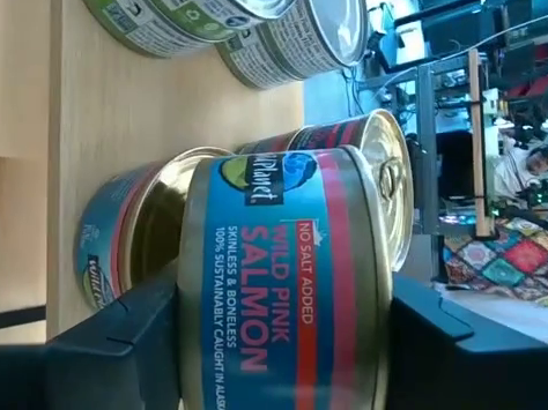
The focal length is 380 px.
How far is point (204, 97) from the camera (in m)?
0.21
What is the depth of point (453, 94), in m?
2.80
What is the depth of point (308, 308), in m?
0.07
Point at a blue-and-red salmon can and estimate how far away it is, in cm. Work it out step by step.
Location: (288, 260)
Opposite edges: (177, 277), (392, 277)
Apparent span = 392 - 177 = 215 px
Actual span ~ 4.5 cm
Distance from the camera = focal length * actual span / apparent span = 380 * 4.5 / 215 = 8.0 cm
